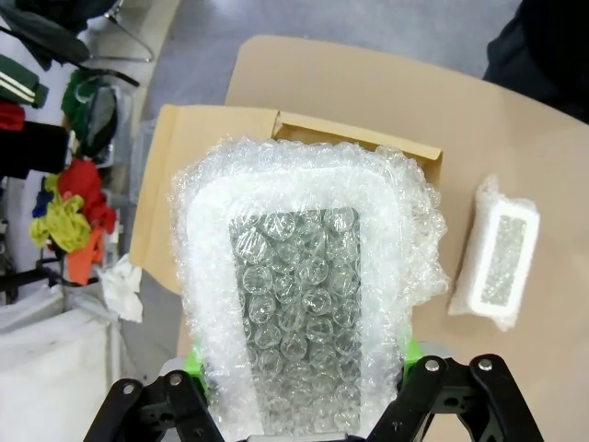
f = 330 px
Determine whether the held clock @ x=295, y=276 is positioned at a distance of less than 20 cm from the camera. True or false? true
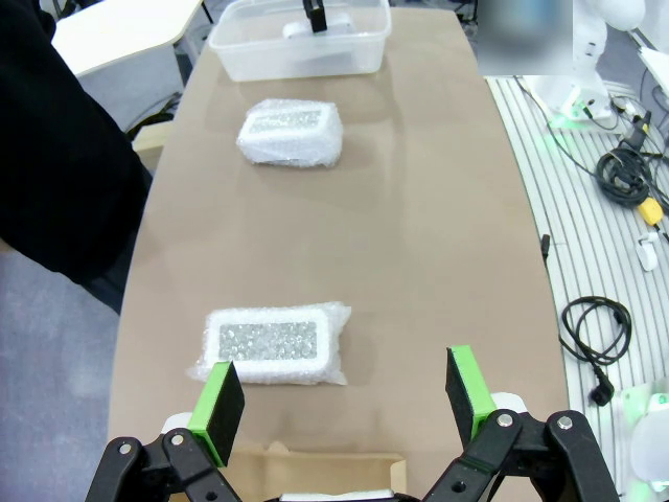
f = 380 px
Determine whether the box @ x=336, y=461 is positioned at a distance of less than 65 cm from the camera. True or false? true
